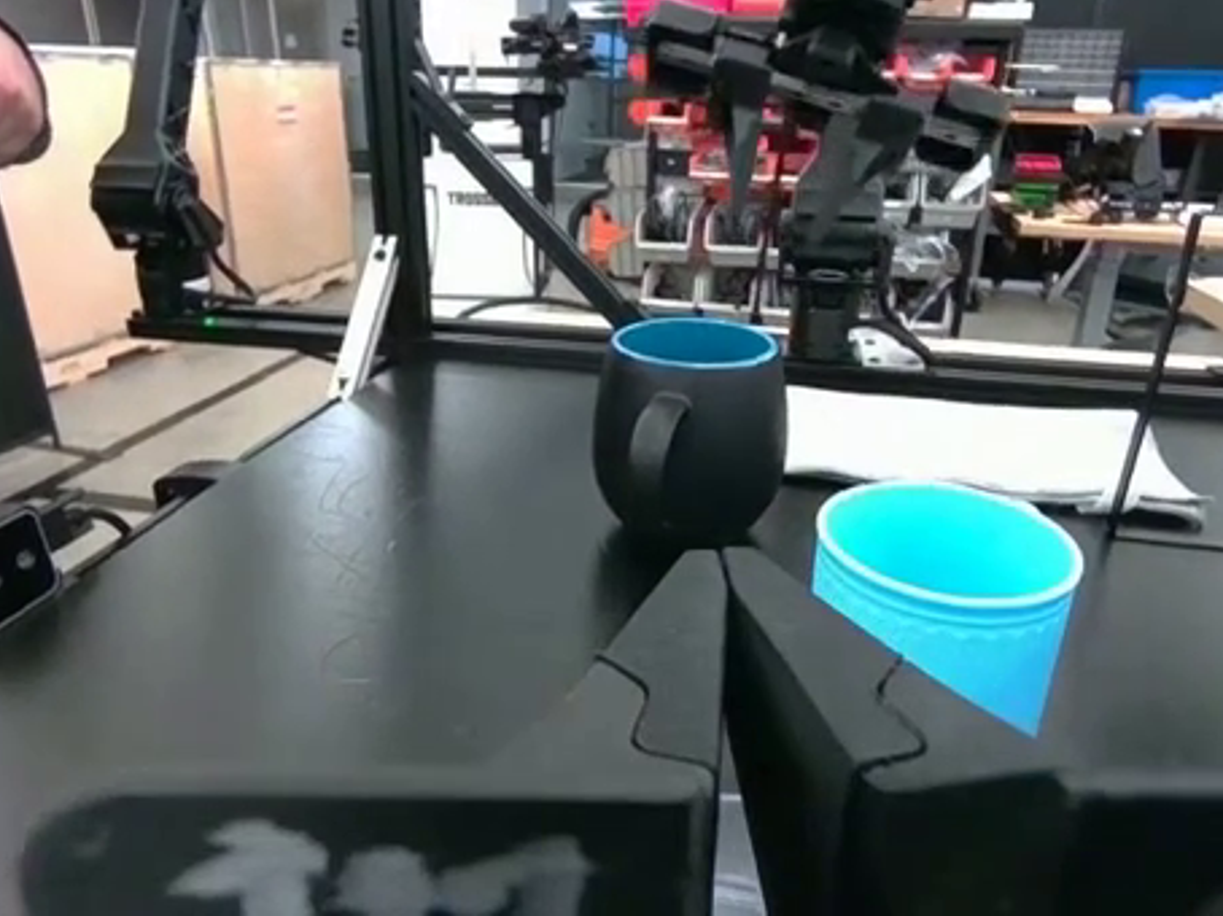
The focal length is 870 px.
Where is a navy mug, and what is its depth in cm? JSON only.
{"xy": [690, 421], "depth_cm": 42.2}
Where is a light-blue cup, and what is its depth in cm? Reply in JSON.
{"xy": [946, 567], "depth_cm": 33.4}
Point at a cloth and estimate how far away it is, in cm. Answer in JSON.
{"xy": [1038, 456], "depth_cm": 57.5}
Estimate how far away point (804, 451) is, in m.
0.578
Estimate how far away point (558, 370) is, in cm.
74.9
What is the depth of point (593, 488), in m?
0.540
